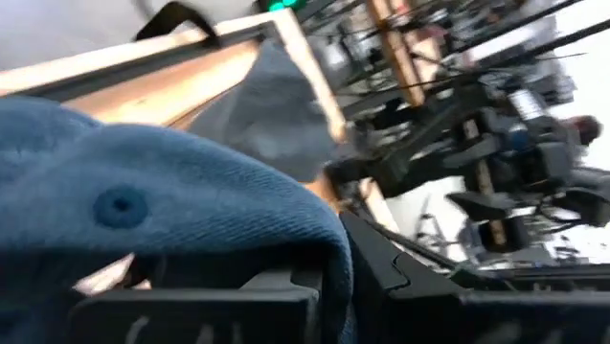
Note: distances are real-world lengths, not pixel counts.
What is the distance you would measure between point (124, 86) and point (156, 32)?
140mm

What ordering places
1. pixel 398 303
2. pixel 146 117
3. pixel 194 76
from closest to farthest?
pixel 398 303
pixel 146 117
pixel 194 76

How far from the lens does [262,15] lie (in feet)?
2.178

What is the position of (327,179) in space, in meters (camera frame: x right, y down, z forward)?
(0.052, 0.018, 0.732)

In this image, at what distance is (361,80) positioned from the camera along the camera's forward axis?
232.6cm

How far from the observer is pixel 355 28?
7.766ft

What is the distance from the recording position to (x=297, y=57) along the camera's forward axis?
742 millimetres

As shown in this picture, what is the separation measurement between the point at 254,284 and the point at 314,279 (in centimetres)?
1.2

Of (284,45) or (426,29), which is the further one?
(426,29)

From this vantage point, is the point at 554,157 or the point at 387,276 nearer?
the point at 387,276

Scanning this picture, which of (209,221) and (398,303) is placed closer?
(398,303)

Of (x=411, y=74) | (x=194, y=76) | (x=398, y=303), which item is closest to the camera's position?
(x=398, y=303)

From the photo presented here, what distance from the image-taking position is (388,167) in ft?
2.190

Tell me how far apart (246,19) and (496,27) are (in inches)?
101.34

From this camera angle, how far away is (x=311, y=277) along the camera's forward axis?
0.062 meters

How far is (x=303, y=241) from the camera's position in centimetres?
7.5

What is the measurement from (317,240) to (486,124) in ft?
1.392

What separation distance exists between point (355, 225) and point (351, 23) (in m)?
2.585

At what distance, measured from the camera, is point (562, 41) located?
140.5cm

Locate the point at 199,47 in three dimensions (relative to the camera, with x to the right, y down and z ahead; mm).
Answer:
(-172, -203, 507)

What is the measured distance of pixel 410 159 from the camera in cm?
66.6

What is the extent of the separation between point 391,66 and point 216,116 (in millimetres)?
1284

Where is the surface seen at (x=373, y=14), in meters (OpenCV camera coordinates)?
(0.333, -0.757, 1.489)
